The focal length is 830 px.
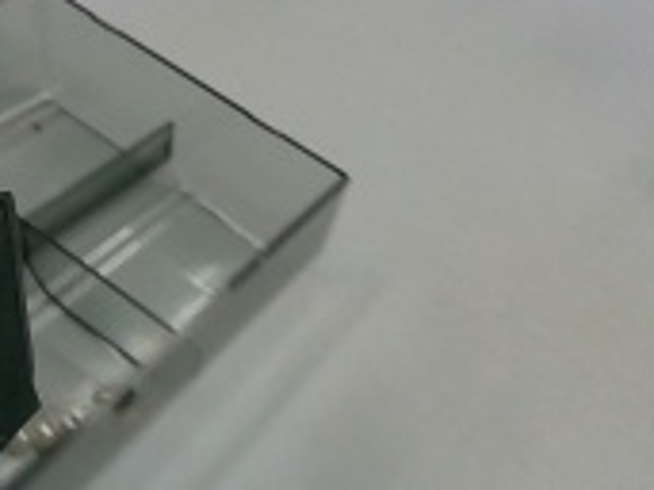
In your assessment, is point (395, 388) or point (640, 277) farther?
point (640, 277)

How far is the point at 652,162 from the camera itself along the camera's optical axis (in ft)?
1.161

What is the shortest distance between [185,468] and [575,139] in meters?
0.222

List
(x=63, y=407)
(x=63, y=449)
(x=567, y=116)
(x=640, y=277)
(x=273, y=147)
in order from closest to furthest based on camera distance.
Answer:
(x=63, y=449) < (x=63, y=407) < (x=273, y=147) < (x=640, y=277) < (x=567, y=116)

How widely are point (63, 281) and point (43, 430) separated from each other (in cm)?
4.5

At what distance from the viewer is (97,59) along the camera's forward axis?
26.2cm

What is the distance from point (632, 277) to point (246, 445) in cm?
16.1

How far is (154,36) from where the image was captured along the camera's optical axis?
32.8 cm

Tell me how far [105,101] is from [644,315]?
0.199 meters

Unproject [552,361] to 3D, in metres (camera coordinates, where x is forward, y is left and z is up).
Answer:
(0.268, -0.073, -0.037)

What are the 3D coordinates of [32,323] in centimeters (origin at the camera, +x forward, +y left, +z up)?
(23.2, 8.1, -2.1)

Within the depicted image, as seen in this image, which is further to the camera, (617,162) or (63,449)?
(617,162)

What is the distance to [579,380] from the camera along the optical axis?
0.871ft

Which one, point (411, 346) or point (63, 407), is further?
point (411, 346)

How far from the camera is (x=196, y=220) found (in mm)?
269

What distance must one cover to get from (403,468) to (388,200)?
10.3 cm

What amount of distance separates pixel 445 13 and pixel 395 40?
4.2 cm

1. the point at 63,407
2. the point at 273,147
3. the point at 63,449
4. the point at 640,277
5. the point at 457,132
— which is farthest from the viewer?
the point at 457,132

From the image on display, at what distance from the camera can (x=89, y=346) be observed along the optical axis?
0.759ft

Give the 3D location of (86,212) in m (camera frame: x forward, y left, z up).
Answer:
(0.252, 0.072, 0.010)

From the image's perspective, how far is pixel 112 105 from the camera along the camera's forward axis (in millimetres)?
271

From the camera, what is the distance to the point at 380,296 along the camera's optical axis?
10.58 inches

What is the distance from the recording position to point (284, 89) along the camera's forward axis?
1.071 ft
